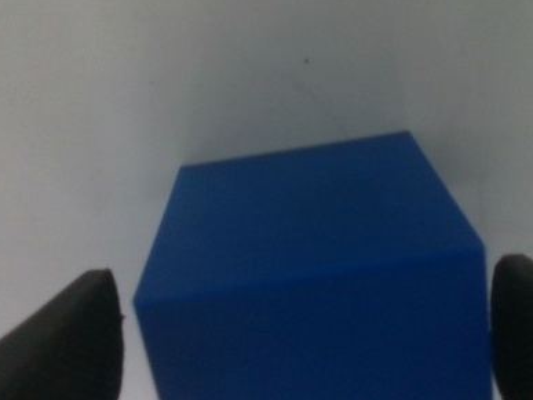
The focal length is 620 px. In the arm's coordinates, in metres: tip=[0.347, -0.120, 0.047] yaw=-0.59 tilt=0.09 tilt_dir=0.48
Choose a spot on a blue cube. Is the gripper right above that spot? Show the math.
Blue cube: pixel (313, 265)
Going straight down, the gripper lands at: (318, 306)
Error right in the image ≈ -0.001 m
Error up in the image ≈ 0.020 m
Image right, in the arm's axes = (cos(yaw), sin(yaw)) = (cos(-0.59), sin(-0.59)) = (0.831, -0.556)
Image up, in the arm's axes = (-sin(yaw), cos(yaw)) = (0.556, 0.831)
Move = error right × image right + error up × image up = -0.001 × (0.831, -0.556) + 0.020 × (0.556, 0.831) = (0.010, 0.017) m
Target = tip + move = (0.347, -0.120) + (0.010, 0.017) = (0.357, -0.103) m
Distance to move = √(0.010² + 0.017²) = 0.01972 m
Lined up (within 0.02 m)? 0.01972 < 0.02, so yes
